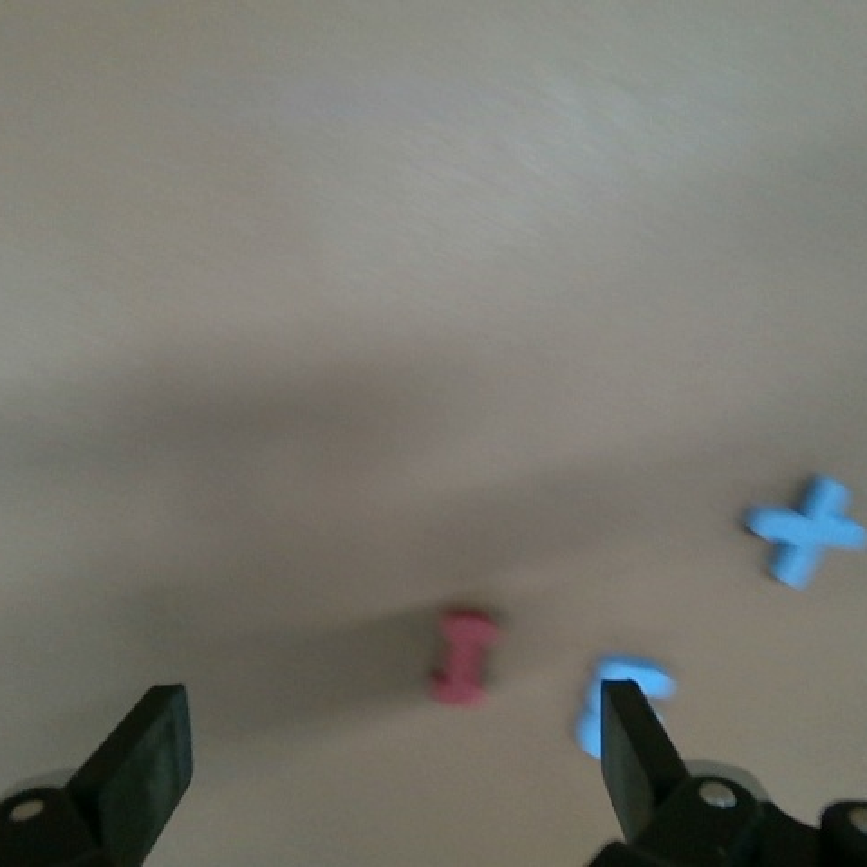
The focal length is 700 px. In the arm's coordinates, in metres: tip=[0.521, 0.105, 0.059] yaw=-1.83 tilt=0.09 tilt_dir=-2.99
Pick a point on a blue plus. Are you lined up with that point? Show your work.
Blue plus: pixel (802, 533)
Going straight down, the gripper lands at: (400, 580)
Gap right in the image ≈ 0.133 m
Gap up in the image ≈ 0.012 m
Image right, in the arm's axes = (cos(yaw), sin(yaw)) = (cos(-1.83), sin(-1.83)) = (-0.256, -0.967)
Image up, in the arm's axes = (-sin(yaw), cos(yaw)) = (0.967, -0.256)
Move = gap right · image right + gap up · image up = 0.133 · (-0.256, -0.967) + 0.012 · (0.967, -0.256) = (-0.022, -0.132) m
Goal = tip + move = (0.521, 0.105) + (-0.022, -0.132) = (0.499, -0.027) m
Length of the move = √((-0.022)² + (-0.132)²) = 0.134 m
Lined up (within 0.02 m)? 0.134 ≥ 0.02, so no
